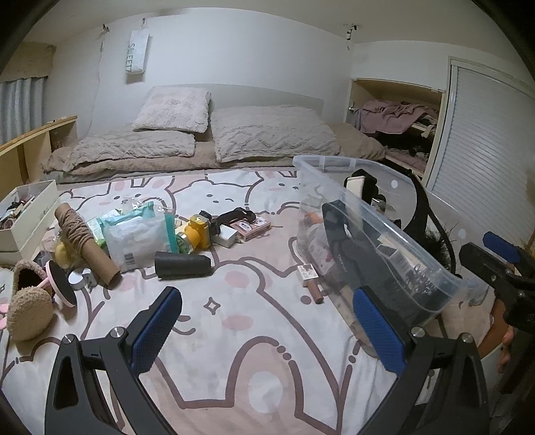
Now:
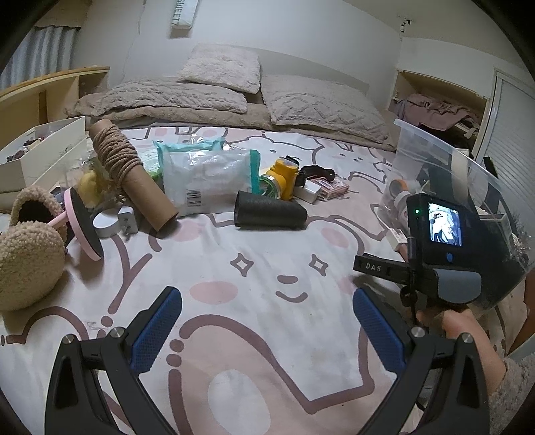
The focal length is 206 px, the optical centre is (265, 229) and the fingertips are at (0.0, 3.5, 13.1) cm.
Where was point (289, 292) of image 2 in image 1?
[181, 327]
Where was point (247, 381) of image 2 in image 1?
[148, 381]
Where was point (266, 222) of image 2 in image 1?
[179, 273]
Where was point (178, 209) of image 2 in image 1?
[119, 268]
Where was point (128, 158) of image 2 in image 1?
[81, 235]
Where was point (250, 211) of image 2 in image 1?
[163, 267]
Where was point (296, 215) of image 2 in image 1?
[200, 265]
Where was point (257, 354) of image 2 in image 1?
[155, 366]
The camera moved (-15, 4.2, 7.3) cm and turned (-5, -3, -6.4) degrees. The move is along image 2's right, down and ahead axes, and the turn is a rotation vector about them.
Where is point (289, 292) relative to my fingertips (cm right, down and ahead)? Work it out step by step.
Match in image 1: (181, 327)
Lens distortion: too large to triangulate
Depth by eye ≈ 21.2 cm
Right of the camera ≈ 2.6 cm
Down from the camera ≈ 6.7 cm
From the fingertips = (right, down, depth) - fingertips = (2.6, 6.7, 21.2) - (0.0, 3.5, 13.1) = (2.6, 3.2, 8.1) cm
Would the fingertips close on that exact spot? no
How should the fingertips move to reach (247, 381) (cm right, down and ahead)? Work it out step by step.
Match in image 1: (148, 381)
Lens distortion: too large to triangulate
Depth by eye ≈ 13.3 cm
Right of the camera ≈ -1.4 cm
Down from the camera ≈ 12.3 cm
From the fingertips = (right, down, depth) - fingertips = (-1.4, 12.3, 13.3) - (0.0, 3.5, 13.1) = (-1.4, 8.8, 0.2) cm
Would the fingertips close on that exact spot? no
